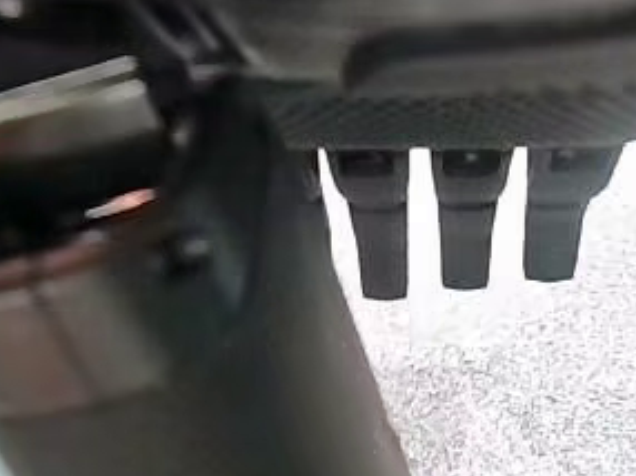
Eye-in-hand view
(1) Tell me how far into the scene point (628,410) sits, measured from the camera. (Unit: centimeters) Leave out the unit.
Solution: 56.2
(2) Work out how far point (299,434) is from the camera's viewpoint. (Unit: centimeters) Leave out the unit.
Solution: 6.0
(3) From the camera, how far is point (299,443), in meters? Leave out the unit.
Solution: 0.060
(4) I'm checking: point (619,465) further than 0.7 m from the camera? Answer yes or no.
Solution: no
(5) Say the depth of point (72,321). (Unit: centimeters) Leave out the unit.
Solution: 5.2
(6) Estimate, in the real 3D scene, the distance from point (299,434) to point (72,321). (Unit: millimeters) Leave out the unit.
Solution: 22
